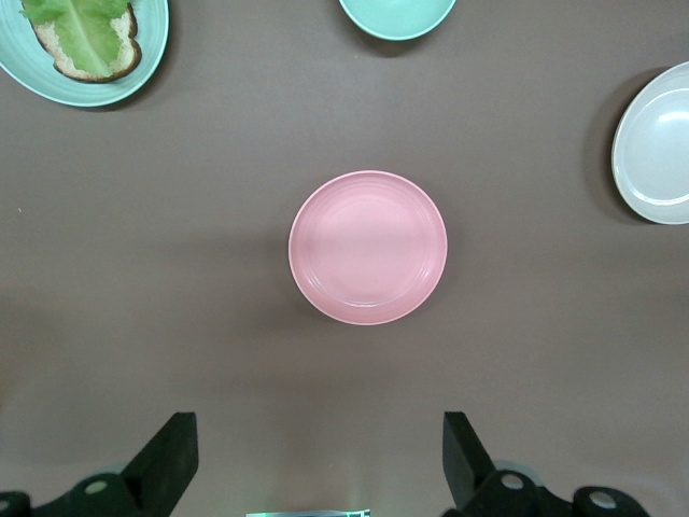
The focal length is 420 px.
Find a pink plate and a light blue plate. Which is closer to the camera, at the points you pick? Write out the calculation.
Pink plate: at (367, 237), depth ~ 53.8 cm
Light blue plate: at (25, 59), depth ~ 44.7 cm
Comparison: 44.7 < 53.8
Answer: light blue plate
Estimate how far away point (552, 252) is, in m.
0.561
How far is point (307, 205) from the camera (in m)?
0.500
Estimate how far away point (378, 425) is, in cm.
61.6
